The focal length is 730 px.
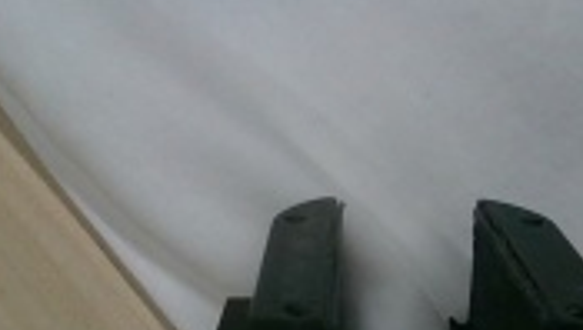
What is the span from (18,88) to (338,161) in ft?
0.178

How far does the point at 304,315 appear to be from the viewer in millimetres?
72

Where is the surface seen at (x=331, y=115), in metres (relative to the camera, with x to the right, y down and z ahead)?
(0.007, -0.008, 0.115)

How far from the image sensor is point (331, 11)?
130 millimetres

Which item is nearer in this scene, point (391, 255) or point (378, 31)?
point (391, 255)

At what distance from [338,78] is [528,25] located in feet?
0.116

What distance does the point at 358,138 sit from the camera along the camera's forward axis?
0.112 metres

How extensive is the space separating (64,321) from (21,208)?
0.066ft

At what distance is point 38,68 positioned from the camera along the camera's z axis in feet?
0.407

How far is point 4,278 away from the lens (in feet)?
0.395

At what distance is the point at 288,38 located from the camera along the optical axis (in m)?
0.126

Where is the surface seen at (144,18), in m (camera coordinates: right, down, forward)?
(-0.025, -0.025, 0.130)

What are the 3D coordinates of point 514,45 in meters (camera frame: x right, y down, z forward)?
(0.038, -0.020, 0.123)

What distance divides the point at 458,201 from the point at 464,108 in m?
0.018

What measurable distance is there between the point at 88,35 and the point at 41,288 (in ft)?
0.143

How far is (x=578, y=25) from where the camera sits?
0.124m

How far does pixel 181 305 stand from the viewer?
9.7cm

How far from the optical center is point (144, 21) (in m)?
0.129

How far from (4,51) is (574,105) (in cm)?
9.5
